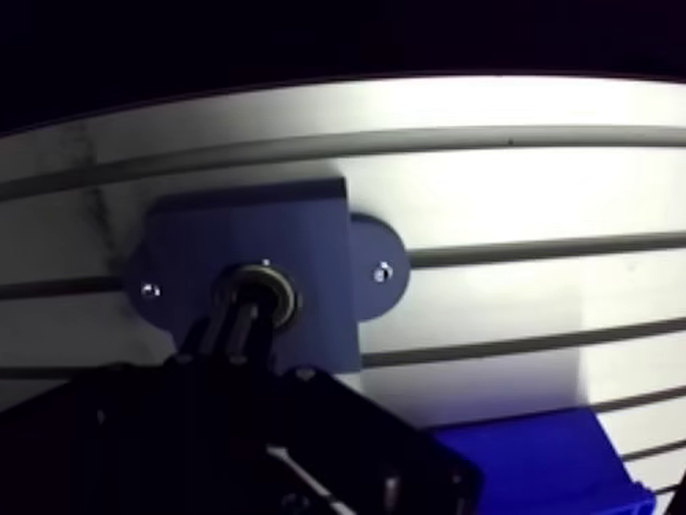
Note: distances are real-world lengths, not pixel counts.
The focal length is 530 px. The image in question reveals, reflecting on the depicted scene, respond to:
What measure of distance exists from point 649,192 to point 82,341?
273 millimetres

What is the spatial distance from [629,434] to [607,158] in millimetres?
175

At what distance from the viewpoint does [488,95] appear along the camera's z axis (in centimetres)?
18.7

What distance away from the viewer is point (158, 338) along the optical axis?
23.0 cm

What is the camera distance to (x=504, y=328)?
9.10 inches

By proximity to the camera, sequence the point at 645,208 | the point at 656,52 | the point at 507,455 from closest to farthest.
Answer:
the point at 656,52
the point at 645,208
the point at 507,455

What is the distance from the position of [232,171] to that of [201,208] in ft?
0.079

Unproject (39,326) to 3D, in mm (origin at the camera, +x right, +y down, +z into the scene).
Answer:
(-150, 34, 227)

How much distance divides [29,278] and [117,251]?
0.171 feet

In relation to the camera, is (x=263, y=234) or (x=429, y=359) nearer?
(x=263, y=234)

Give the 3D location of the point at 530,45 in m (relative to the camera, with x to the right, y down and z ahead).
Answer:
(0.073, -0.082, 0.182)

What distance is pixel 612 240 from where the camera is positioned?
219 mm

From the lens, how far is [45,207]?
0.660ft

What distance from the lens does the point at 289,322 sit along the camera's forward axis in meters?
0.195

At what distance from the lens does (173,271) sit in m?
0.189

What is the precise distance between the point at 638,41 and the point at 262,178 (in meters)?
0.167

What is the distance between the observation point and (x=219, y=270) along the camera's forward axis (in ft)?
0.622

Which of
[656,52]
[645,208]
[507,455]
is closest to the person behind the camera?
[656,52]

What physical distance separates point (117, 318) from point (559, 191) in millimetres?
203

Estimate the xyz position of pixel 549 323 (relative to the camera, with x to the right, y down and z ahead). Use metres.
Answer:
(0.097, 0.031, 0.231)

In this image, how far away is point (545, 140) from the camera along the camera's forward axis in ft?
0.655

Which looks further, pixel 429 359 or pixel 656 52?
pixel 429 359

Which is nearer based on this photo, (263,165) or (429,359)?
(263,165)
